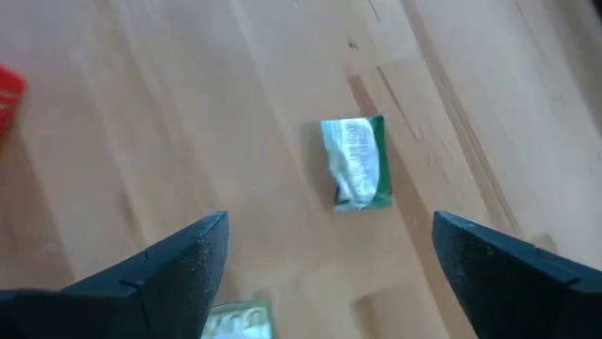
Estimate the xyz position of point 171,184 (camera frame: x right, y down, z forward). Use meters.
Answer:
(-0.075, 0.008, 0.171)

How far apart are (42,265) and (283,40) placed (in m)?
0.19

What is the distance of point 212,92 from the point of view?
0.573 ft

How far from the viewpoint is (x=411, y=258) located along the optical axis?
0.17 metres

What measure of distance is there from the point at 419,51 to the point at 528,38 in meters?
0.06

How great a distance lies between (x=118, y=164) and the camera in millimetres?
172

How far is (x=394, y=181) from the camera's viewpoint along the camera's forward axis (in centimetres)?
16.9

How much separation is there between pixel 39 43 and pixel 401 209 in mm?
230

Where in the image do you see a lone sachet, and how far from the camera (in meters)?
[355, 162], 0.164 meters

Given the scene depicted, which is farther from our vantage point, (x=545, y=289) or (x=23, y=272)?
(x=23, y=272)

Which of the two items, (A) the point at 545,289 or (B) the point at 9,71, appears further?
(B) the point at 9,71

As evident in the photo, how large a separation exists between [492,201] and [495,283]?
107 millimetres

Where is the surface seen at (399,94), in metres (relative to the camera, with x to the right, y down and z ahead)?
(0.053, -0.043, 0.173)

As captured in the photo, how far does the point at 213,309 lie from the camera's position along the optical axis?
0.533ft

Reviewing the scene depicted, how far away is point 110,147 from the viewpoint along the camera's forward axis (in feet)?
0.57

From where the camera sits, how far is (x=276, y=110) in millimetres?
173

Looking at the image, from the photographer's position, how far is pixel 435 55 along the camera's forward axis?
0.17 m
